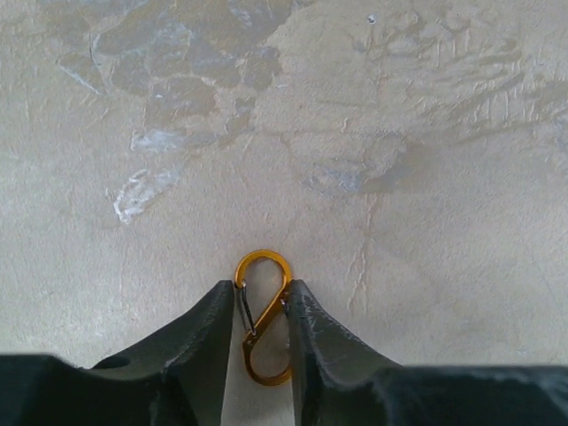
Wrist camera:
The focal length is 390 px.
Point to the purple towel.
purple towel not visible
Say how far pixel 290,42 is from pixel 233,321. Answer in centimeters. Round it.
12cm
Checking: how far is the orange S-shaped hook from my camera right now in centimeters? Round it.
15cm
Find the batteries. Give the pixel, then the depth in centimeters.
batteries not visible
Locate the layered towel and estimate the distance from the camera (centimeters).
layered towel not found
